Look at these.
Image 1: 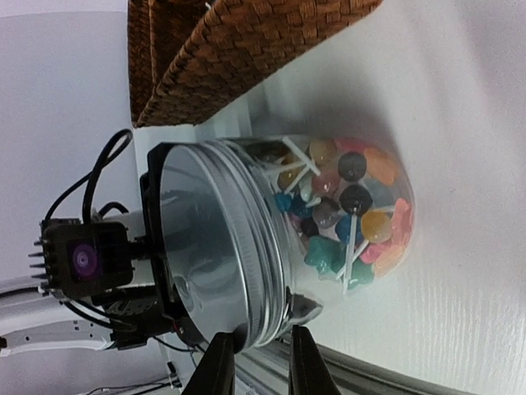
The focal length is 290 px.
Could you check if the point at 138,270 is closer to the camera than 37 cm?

yes

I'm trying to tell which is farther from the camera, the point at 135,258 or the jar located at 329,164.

The point at 135,258, it's more distant.

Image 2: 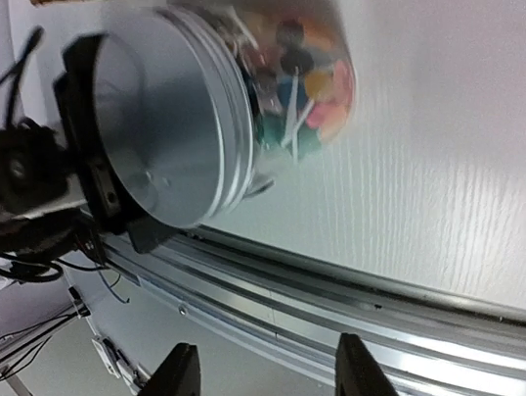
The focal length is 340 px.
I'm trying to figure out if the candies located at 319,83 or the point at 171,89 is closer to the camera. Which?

The point at 171,89 is closest.

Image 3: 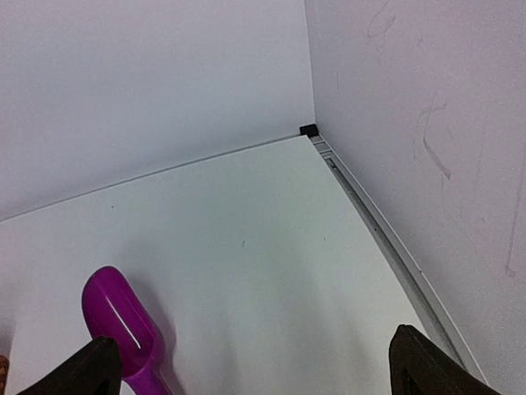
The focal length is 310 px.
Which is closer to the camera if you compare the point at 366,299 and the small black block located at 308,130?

the point at 366,299

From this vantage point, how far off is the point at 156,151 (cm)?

About 49.4 cm from the camera.

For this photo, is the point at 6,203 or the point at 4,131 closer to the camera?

The point at 4,131, it seems.

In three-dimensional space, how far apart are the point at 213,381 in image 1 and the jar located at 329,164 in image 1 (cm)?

Approximately 9.4 cm.

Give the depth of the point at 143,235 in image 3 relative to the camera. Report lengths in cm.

Maybe 38.0 cm.

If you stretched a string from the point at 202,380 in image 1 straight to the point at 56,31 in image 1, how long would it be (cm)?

Straight line: 89.6 cm.

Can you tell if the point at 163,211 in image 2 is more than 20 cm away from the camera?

no

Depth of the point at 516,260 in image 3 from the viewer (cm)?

Approximately 16.2 cm.

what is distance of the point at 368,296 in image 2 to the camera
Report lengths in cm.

I'd say 21.3 cm.

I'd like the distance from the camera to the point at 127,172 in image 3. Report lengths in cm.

The point at 127,172 in image 3 sits about 50.3 cm away.

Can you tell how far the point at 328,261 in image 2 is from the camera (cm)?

Maybe 22.7 cm.

